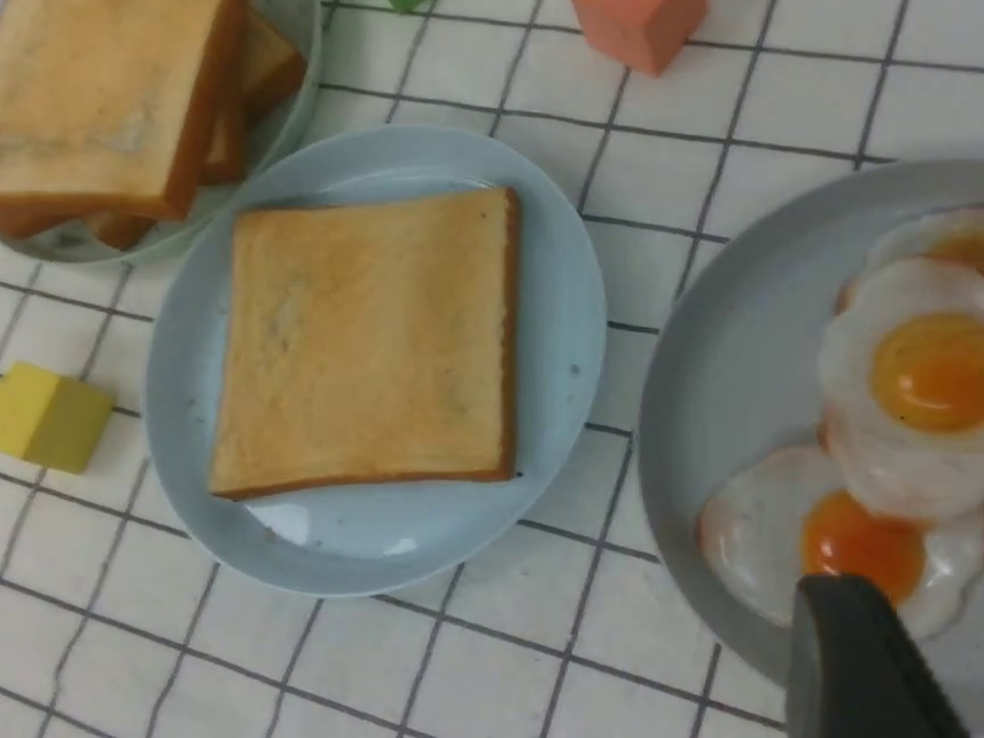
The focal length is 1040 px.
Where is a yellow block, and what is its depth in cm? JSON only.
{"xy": [39, 413], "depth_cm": 41.0}
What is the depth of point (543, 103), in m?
0.425
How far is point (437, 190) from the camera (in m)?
0.422
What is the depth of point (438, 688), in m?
0.366
